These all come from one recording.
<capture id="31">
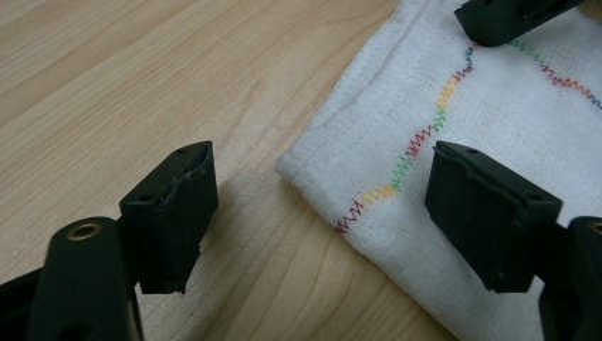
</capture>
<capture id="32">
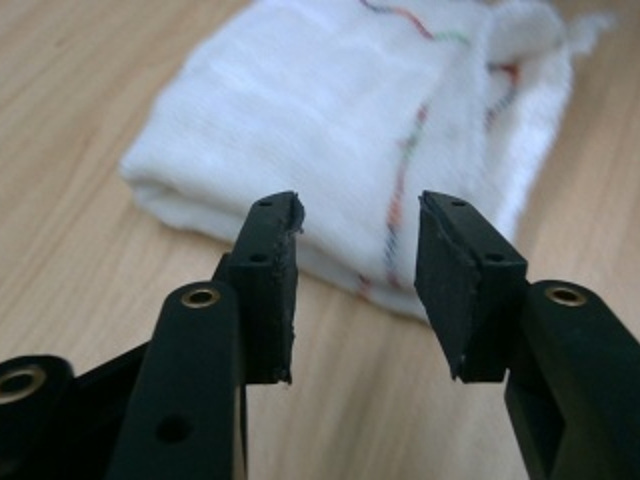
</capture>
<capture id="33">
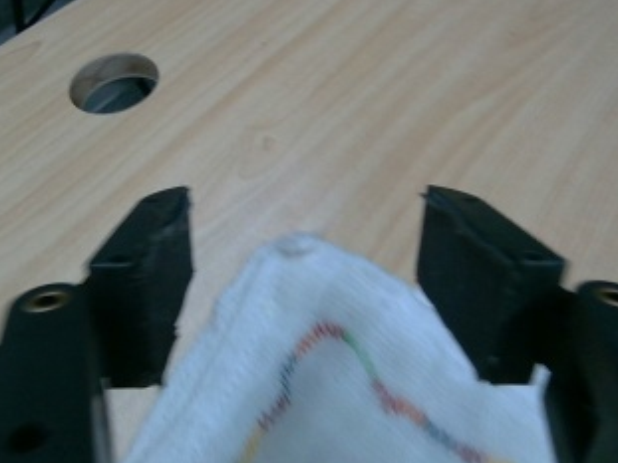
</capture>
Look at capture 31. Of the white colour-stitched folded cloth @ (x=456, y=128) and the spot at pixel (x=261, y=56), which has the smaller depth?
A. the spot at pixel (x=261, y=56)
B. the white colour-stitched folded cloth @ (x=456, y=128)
B

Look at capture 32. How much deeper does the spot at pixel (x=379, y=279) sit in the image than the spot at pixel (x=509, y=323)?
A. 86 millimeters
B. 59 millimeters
B

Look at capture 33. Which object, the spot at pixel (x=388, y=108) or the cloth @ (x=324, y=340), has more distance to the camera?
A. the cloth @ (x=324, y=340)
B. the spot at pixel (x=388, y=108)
B

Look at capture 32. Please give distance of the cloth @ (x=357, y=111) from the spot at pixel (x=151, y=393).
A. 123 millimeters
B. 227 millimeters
A

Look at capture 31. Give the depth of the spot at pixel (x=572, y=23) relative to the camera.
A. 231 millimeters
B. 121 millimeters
B

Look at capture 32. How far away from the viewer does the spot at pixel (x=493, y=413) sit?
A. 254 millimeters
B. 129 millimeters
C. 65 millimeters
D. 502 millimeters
B

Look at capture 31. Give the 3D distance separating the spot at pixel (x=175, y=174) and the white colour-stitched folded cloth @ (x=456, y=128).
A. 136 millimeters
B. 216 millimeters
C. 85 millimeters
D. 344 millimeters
C

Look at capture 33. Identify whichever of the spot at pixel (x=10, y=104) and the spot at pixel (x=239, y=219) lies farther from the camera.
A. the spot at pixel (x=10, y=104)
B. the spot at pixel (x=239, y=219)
A

